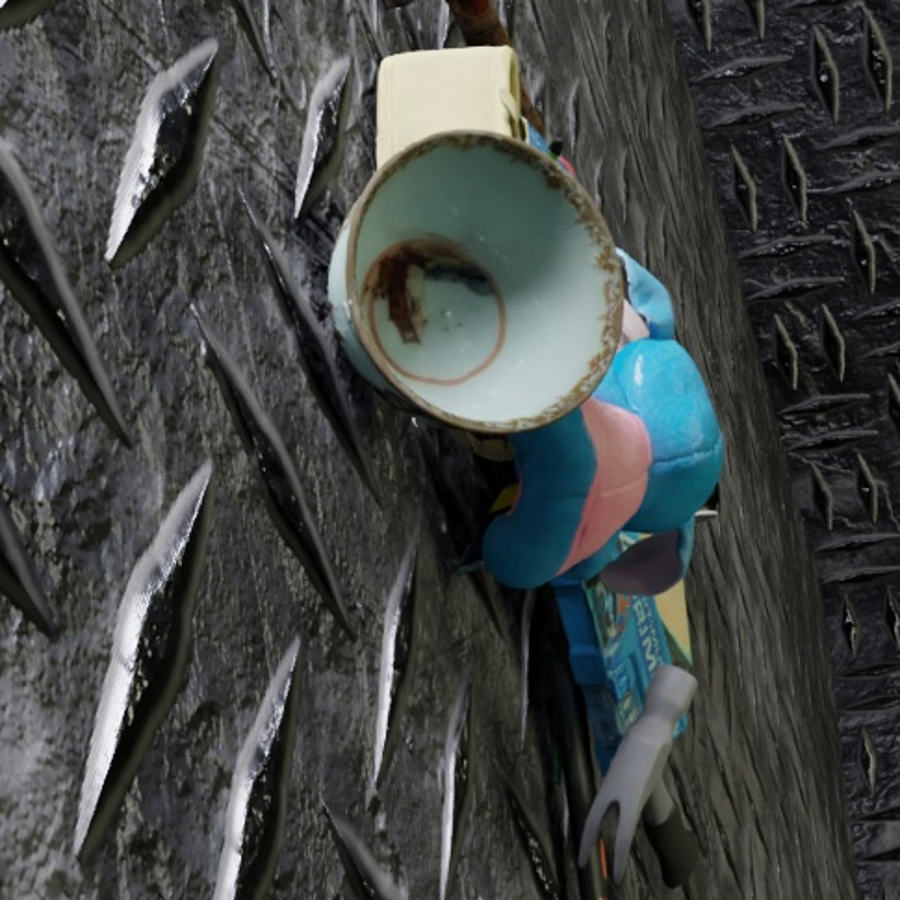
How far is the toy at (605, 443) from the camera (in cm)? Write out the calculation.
Opposite edges: (630, 255), (502, 586)
True size ~ 21.5 cm
Apparent size = sqrt((630 - 502)**2 + (586 - 255)**2) = 355 px
Focal length ~ 1700 px
Depth = focal length * true size / apparent size = 1700 * 21.5 / 355 = 103.0 cm
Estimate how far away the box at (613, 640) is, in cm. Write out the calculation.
Opposite edges: (559, 579), (601, 772)
True size ~ 13.6 cm
Apparent size = sqrt((601 - 559)**2 + (772 - 579)**2) = 198 px
Depth = focal length * true size / apparent size = 1700 * 13.6 / 198 = 116.8 cm
